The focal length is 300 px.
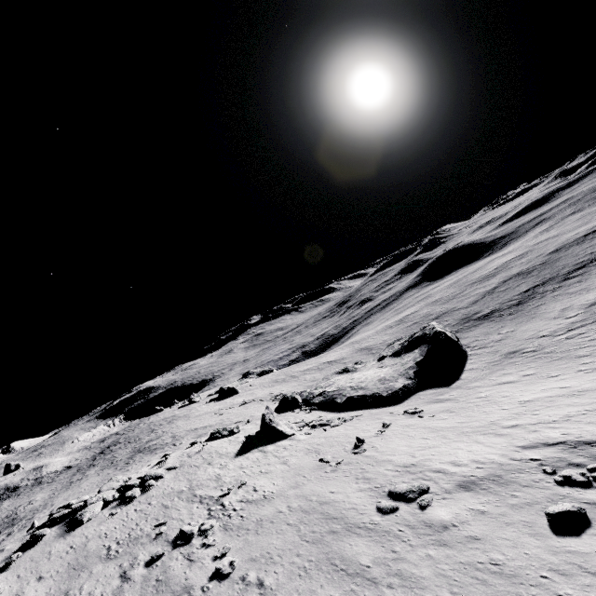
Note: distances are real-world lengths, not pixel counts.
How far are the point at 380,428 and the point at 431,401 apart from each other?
7798 mm

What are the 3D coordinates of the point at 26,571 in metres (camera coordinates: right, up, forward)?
(-14.36, -14.46, 15.77)

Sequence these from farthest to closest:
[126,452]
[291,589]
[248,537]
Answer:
[126,452] → [248,537] → [291,589]

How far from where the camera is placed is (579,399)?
1964 centimetres

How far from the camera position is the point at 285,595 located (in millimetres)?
11273

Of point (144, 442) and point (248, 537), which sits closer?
point (248, 537)

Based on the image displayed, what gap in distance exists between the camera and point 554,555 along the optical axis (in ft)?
33.1

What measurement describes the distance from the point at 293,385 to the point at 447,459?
1827 inches

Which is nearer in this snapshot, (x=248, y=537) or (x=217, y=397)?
(x=248, y=537)

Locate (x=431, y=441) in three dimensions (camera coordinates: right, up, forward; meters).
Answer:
(9.12, -9.82, 20.34)

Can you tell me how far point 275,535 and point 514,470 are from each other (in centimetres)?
1239

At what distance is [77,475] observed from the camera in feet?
167

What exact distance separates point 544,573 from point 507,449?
8.57 m

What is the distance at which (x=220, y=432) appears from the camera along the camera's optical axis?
31844 mm

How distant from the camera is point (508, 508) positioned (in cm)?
1262

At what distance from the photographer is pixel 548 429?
1778cm

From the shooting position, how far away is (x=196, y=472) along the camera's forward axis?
927 inches

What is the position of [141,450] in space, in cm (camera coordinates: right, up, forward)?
(-2394, -2323, 4547)

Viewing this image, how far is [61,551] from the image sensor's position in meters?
16.7

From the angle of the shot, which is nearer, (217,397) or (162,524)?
(162,524)

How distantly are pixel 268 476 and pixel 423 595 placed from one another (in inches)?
504

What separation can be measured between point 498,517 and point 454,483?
2895 millimetres

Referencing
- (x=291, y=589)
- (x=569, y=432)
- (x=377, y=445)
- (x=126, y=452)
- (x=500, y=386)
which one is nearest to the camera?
(x=291, y=589)
